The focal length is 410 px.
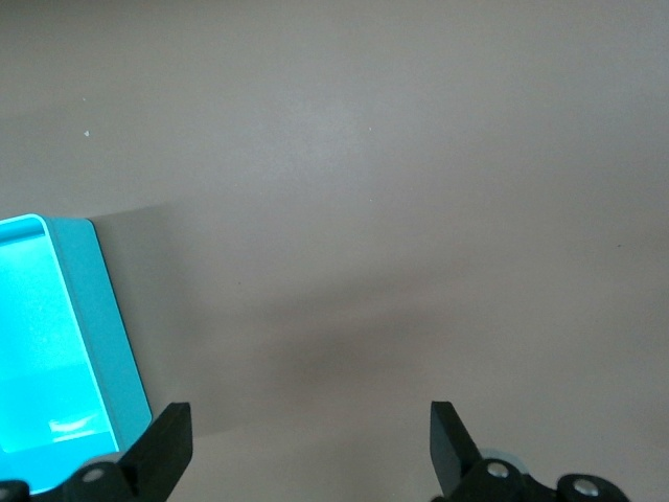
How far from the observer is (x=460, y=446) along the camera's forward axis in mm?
117

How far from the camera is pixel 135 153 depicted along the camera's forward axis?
0.527 metres

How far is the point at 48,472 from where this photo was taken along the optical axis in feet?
1.935

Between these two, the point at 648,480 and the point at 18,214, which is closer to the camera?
the point at 18,214

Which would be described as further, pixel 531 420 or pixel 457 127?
pixel 531 420

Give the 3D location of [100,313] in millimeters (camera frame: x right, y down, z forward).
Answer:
(-298, 73, 506)

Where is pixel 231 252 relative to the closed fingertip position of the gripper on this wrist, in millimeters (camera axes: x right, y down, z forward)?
(-133, -66, 383)

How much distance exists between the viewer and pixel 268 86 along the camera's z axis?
0.517m

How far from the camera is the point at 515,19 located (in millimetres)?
509

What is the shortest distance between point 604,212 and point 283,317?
46.1 cm

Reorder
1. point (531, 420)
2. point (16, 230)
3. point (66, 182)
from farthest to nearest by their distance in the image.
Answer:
point (531, 420)
point (66, 182)
point (16, 230)

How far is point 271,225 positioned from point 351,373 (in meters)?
0.238

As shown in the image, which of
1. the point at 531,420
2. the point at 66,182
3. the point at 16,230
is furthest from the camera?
the point at 531,420

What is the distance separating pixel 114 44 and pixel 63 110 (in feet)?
0.353

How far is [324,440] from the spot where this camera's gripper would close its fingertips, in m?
0.475

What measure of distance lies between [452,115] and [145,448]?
0.515m

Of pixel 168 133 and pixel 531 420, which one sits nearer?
pixel 168 133

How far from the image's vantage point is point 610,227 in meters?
0.550

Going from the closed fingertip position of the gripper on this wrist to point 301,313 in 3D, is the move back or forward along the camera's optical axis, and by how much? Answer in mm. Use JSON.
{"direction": "forward", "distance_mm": 397}

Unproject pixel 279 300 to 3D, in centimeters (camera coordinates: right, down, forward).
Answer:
(-8.0, 6.2, 55.9)

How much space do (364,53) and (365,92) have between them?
1.87 inches

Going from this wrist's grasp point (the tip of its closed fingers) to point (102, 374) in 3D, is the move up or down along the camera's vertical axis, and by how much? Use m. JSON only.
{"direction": "down", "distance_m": 0.081}

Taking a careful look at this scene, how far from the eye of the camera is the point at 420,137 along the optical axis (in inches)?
20.81

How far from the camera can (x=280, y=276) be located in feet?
1.817

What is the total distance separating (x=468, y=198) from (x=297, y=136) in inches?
9.50

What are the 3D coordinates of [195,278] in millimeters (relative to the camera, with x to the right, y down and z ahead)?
(-194, 32, 552)

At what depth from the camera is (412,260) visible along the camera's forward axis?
553 mm
